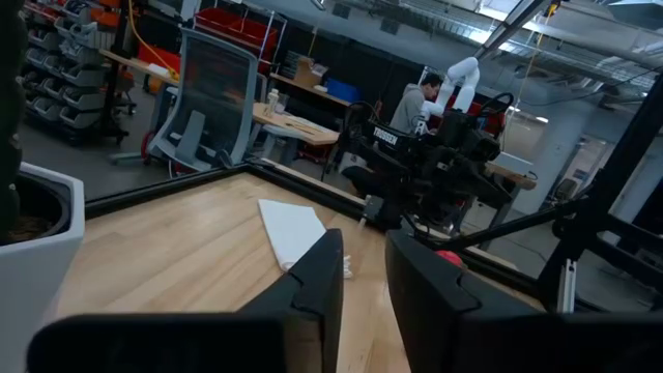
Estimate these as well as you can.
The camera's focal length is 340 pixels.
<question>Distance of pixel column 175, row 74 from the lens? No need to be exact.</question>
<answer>8 feet</answer>
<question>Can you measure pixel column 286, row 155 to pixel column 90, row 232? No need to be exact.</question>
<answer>7 feet</answer>
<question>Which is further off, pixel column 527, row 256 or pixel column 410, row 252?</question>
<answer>Pixel column 527, row 256</answer>
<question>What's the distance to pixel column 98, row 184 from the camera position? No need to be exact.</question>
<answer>7 feet</answer>
